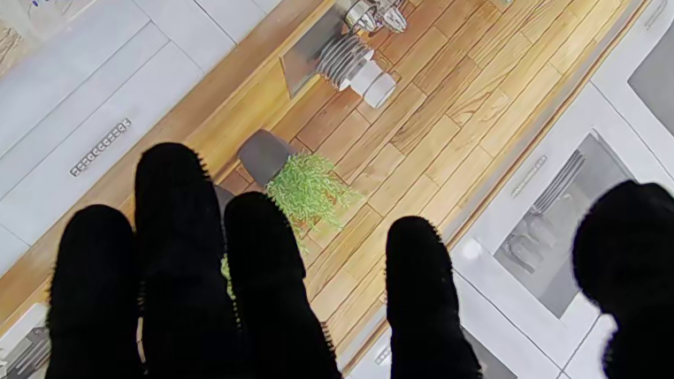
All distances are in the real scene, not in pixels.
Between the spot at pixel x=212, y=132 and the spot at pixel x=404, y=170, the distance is 22.6 cm.
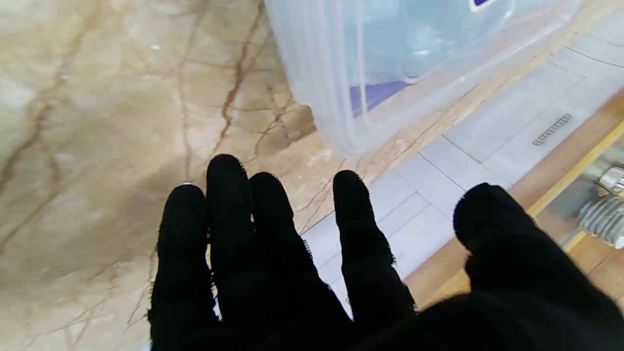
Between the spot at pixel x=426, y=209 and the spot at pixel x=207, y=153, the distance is 30.3 cm.
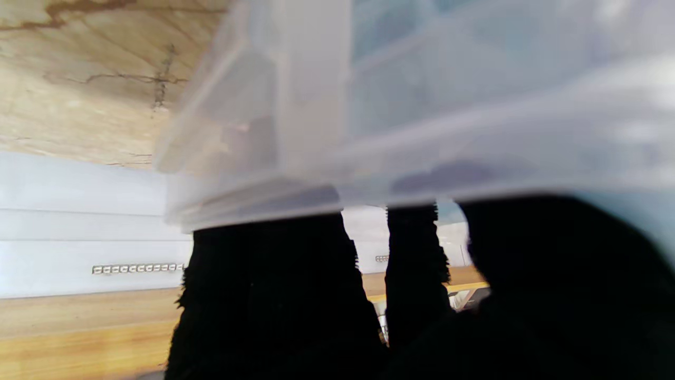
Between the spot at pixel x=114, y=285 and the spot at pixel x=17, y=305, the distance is 7.0 cm.
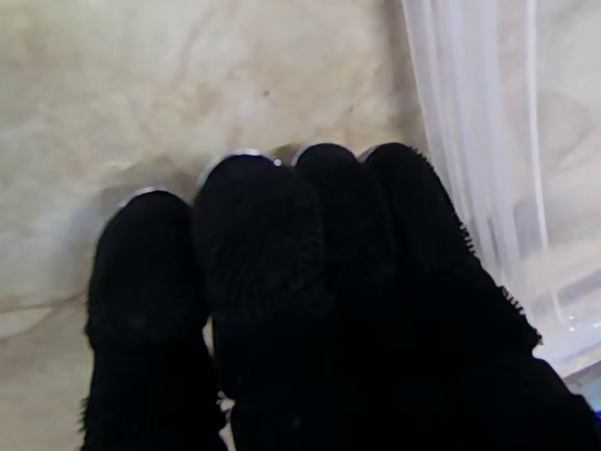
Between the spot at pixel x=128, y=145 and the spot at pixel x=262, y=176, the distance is 2.9 cm.
